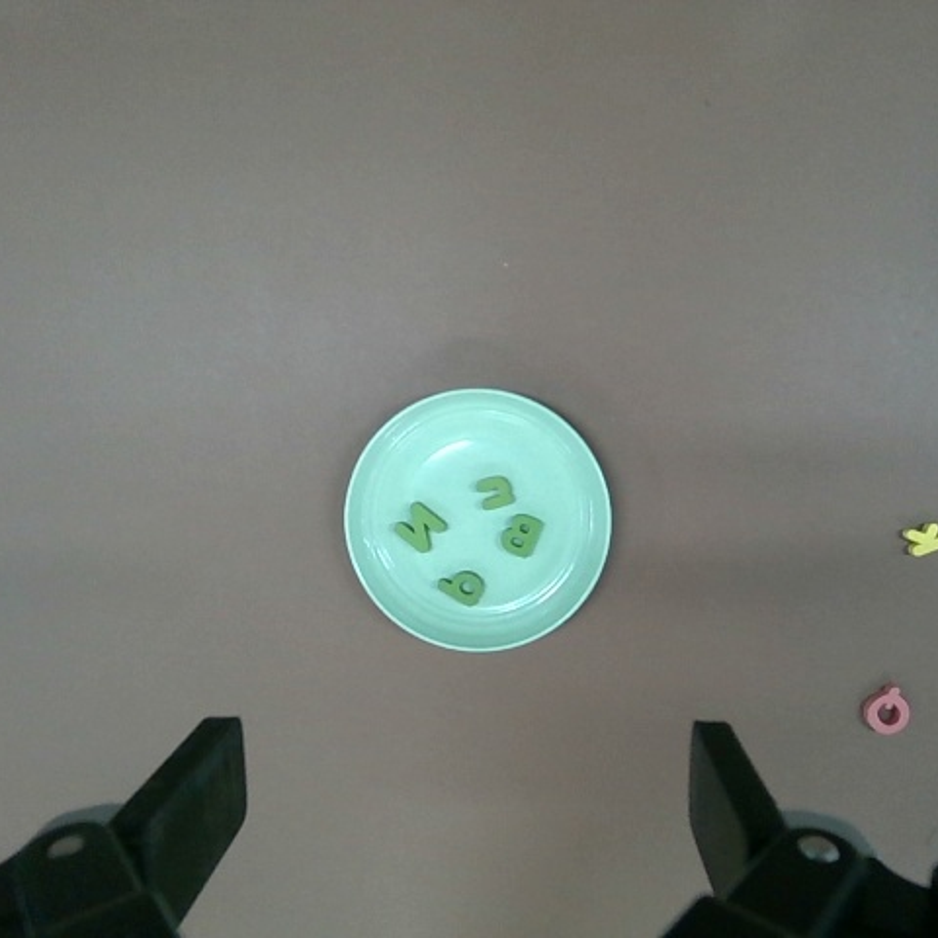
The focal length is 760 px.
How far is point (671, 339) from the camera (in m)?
0.57
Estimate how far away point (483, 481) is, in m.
0.58
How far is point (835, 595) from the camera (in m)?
0.59
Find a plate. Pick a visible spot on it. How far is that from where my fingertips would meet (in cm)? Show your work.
Where the fingertips would meet: at (466, 763), depth ≈ 16.4 cm
Plate: at (469, 440), depth ≈ 57.9 cm
Ahead = object depth − fingertip depth = 57.9 − 16.4 = 41.5 cm
Right of the fingertips ≈ -2.3 cm
Down from the fingertips ≈ -9.0 cm
Distance = √(ahead² + right² + down²) = √(41.5² + (-2.3)² + (-9.0)²) = 42.5 cm
